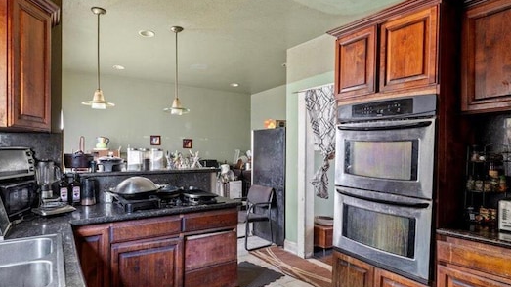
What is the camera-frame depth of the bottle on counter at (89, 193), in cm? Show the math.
Edge pixels: (88, 177), (88, 206)
Real size parallel to the image plane ≈ 24.6 cm
Size in pixels = 206 - 177 = 29 px
Focal length ≈ 310 px
Depth = focal length · real size / size in pixels = 310 · 24.6 / 29 = 263.0 cm
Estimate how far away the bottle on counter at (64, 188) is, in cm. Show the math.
Edge pixels: (64, 173), (65, 202)
Real size parallel to the image plane ≈ 23.4 cm
Size in pixels = √((65 - 64)² + (202 - 173)²) = 29 px
Depth = focal length · real size / size in pixels = 310 · 23.4 / 29 = 250.1 cm
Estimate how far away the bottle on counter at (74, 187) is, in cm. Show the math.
Edge pixels: (73, 173), (76, 205)
Real size parallel to the image plane ≈ 26.9 cm
Size in pixels = √((76 - 73)² + (205 - 173)²) = 32 px
Depth = focal length · real size / size in pixels = 310 · 26.9 / 32 = 260.6 cm
